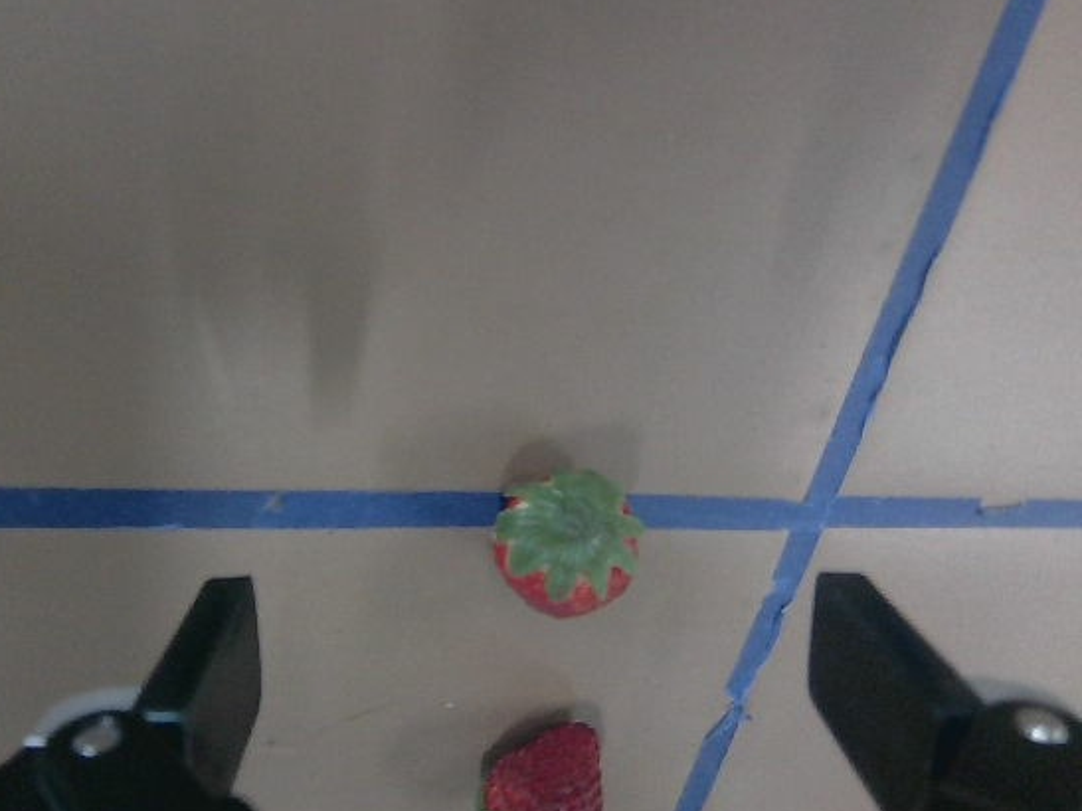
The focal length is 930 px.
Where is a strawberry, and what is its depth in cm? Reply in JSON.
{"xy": [564, 537], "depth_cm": 19.1}
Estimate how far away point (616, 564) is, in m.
0.19
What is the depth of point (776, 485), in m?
0.23
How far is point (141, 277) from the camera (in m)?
0.17
